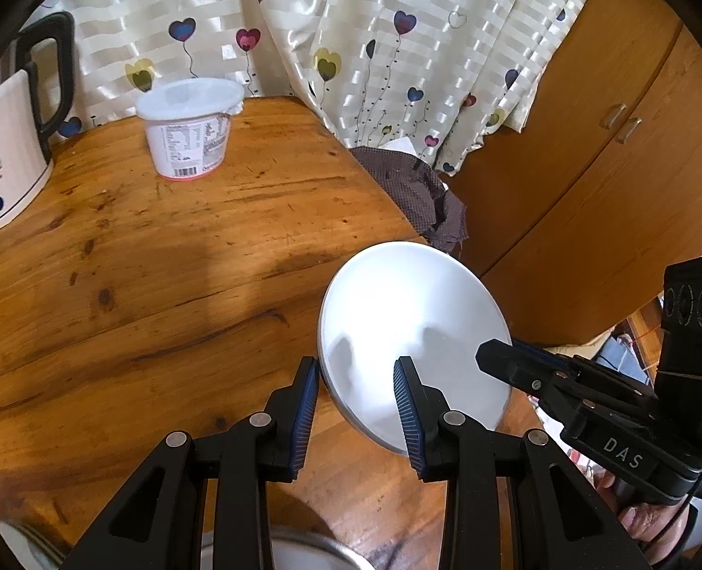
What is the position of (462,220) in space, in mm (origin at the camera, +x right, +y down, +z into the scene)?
(287, -167, 679)

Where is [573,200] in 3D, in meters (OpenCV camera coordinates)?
(0.625, -0.243, 0.593)

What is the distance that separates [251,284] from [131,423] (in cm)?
14.5

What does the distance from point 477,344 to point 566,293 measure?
2.600 ft

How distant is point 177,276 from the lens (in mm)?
201

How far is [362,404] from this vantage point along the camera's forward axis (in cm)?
13.6

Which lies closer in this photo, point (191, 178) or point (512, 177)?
point (191, 178)

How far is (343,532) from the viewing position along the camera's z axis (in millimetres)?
138

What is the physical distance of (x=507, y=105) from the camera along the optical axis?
59.3 centimetres

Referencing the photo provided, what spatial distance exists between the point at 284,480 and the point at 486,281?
101.3 cm

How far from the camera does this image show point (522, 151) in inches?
26.30

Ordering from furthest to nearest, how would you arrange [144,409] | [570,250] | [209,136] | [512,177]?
[512,177]
[570,250]
[209,136]
[144,409]

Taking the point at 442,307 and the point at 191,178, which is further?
the point at 191,178

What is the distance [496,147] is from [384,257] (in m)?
0.838

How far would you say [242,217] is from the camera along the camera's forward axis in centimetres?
25.4

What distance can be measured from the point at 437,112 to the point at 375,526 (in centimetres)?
87.6

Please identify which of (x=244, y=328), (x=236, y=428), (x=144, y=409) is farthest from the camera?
(x=244, y=328)

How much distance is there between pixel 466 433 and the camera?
6.8cm

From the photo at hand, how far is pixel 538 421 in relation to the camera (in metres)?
0.233

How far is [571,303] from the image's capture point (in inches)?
26.84

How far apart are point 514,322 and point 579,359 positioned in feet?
2.842

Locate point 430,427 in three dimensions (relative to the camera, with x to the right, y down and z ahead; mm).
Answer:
(24, 42, 75)

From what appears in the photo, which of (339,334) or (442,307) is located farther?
(442,307)
